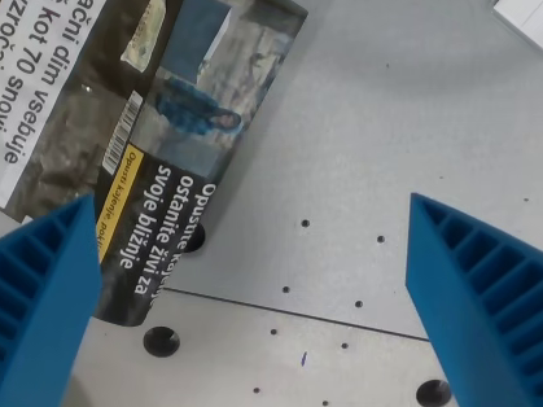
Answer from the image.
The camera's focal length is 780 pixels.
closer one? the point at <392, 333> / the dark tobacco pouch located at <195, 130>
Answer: Pretty sure it's the dark tobacco pouch located at <195, 130>.
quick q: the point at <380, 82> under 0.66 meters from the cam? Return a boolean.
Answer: True
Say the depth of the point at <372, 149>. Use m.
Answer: 0.346 meters or so.
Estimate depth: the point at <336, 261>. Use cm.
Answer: Depth: 36.9 centimeters.
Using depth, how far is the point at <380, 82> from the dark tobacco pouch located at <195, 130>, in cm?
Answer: My estimate is 8.4 centimeters.
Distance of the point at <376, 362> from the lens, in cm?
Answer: Its depth is about 39.4 centimeters.
